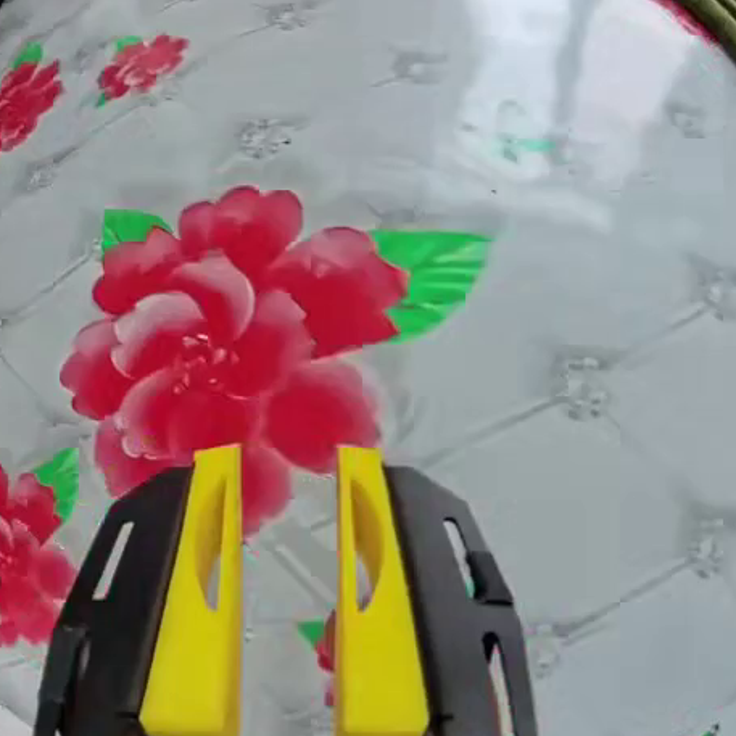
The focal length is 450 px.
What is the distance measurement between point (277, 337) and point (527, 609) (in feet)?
0.64

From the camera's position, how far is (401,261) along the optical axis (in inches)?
9.98

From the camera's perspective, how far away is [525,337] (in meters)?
0.24

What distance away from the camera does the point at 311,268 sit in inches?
10.08

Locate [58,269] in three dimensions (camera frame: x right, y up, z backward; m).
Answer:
(-0.213, 0.080, -0.274)

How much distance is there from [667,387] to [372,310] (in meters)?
0.17

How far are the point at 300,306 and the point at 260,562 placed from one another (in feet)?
0.46

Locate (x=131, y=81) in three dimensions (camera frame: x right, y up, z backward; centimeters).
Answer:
(-17.9, 25.2, -31.5)

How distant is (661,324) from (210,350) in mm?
256

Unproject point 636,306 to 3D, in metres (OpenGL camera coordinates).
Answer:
(0.152, 0.039, -0.241)

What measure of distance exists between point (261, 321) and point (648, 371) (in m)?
0.21

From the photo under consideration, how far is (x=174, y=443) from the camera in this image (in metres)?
0.24

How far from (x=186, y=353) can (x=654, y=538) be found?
0.917 feet

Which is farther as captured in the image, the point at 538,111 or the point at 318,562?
the point at 538,111

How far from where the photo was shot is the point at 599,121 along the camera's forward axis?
27.3 centimetres

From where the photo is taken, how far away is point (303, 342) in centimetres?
24.6

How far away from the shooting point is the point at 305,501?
0.23 meters

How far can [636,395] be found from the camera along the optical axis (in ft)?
0.75

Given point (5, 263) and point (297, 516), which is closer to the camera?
point (297, 516)

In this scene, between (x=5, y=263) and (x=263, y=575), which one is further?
(x=5, y=263)

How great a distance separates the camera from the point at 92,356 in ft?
0.83
